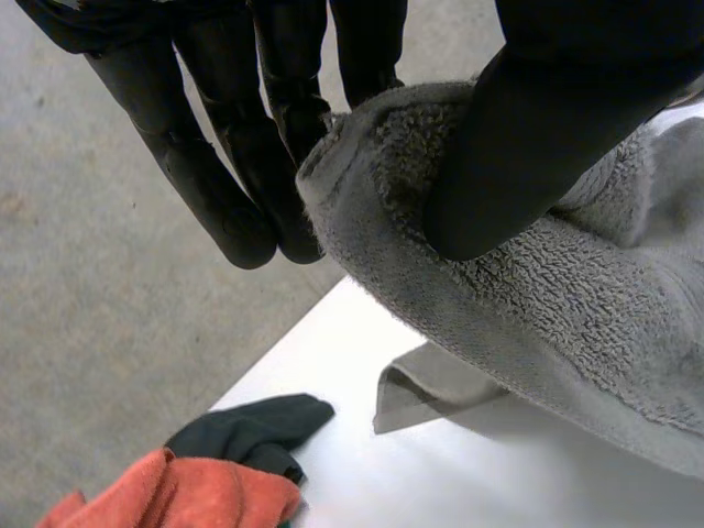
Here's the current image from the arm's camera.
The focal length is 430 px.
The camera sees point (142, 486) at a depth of 0.347 m.
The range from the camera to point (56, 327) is 0.598 m.
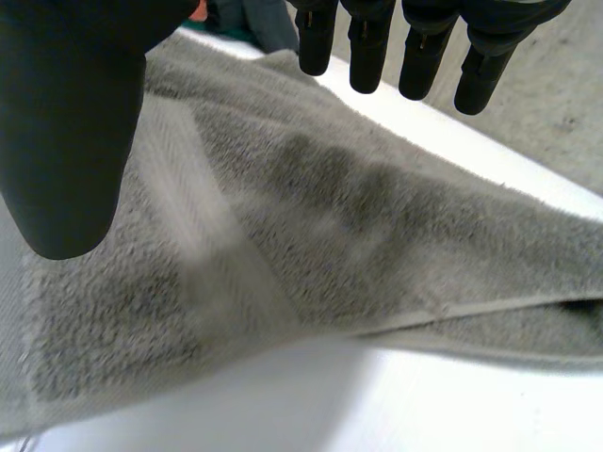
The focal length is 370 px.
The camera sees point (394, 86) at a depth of 0.710 m.
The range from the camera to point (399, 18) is 0.667 m.
